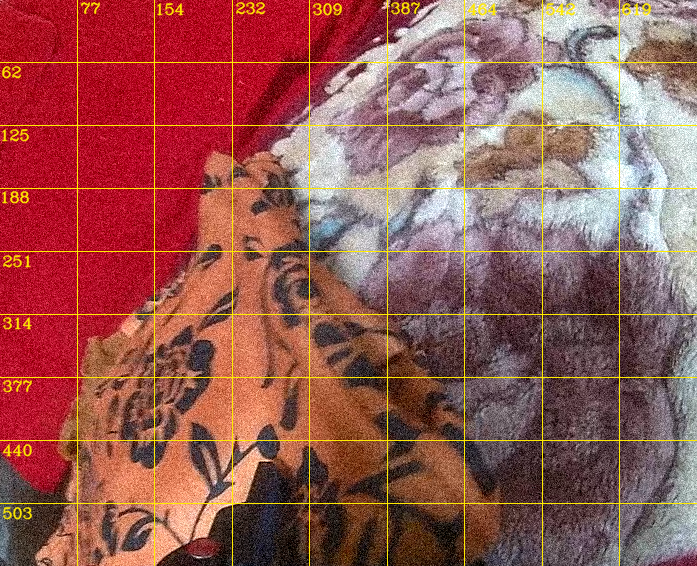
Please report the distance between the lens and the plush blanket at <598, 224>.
around 11.4 cm
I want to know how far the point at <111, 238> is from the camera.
around 36.7 cm
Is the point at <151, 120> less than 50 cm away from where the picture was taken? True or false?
true
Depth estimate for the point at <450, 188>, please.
around 16.2 cm
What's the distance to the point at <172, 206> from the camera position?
around 36.3 cm
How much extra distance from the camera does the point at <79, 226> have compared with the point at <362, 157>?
around 14.9 cm
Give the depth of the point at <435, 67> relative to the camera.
around 20.4 cm
